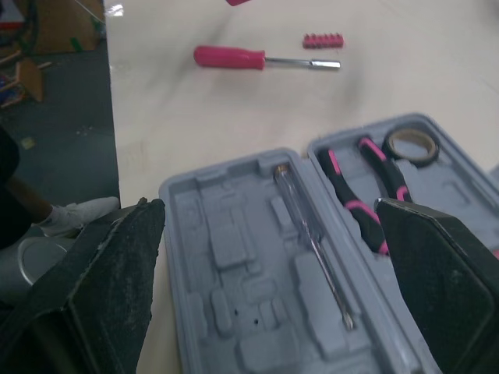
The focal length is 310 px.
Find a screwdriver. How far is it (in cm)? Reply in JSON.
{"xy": [229, 58], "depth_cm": 35.3}
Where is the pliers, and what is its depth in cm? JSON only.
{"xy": [382, 164], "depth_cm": 24.6}
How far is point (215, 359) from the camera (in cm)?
17.7
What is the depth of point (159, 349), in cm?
18.4
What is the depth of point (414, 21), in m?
0.386
